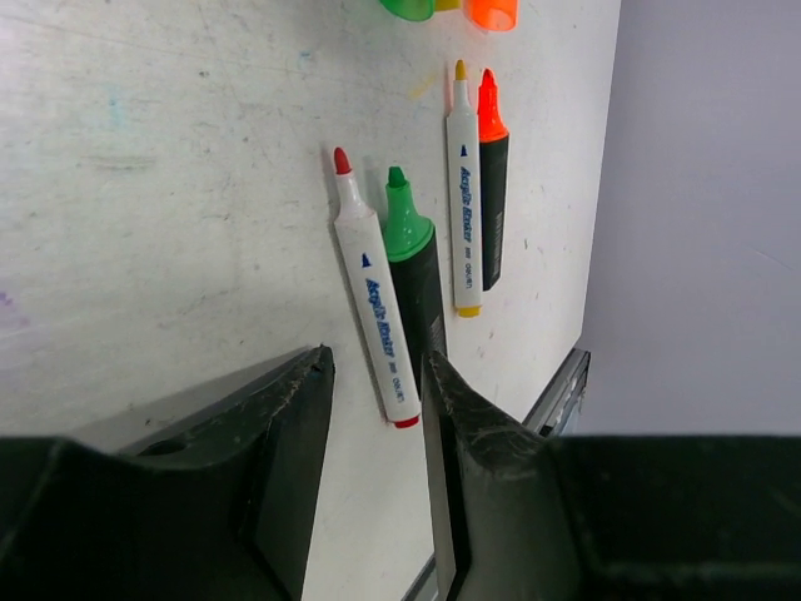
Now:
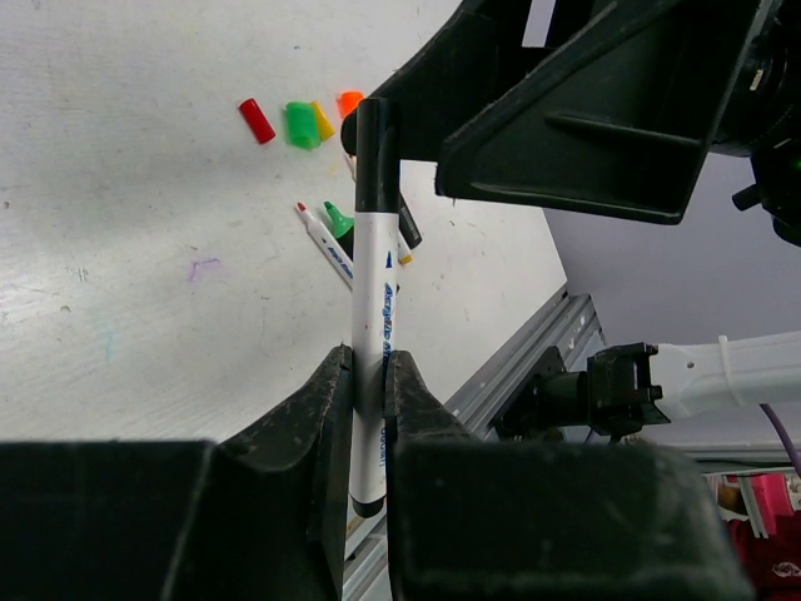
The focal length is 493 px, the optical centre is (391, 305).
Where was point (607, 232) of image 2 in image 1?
[651, 295]
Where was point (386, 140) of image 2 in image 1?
moved
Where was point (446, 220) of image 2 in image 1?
[522, 238]
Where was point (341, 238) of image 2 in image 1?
[399, 265]
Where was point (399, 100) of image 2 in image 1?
moved
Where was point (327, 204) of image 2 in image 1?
[394, 174]
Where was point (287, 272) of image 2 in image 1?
[254, 333]
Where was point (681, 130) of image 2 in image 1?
moved
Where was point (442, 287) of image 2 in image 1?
[487, 351]
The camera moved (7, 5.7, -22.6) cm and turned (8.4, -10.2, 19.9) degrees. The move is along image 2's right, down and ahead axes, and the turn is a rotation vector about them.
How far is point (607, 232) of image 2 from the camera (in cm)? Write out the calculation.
Same point in image 1: (651, 295)
Lens distortion: small
Corrected for the turn = (651, 295) rotated by (-8.4, 10.2, -19.9) degrees = (763, 255)
Disparity in x = 763 - 607 = 156 px
Pixels from centre = 763 - 391 = 372 px
Depth = (focal length × move right - pixels from centre × move ahead) / disparity = (493 × 7 - 372 × (-22.6)) / 156 = (3451 - (-8407.2)) / 156 = 11858.2 / 156 = 76.0 cm
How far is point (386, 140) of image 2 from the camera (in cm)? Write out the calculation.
Same point in image 1: it moved, so can't triangulate
Estimated depth ≈ 13.2 cm
